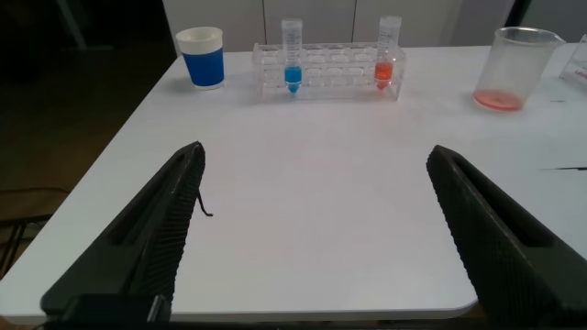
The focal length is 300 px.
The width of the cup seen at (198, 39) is 63 millimetres.
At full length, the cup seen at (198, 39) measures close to 109 millimetres.
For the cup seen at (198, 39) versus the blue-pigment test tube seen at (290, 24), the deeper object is the cup.
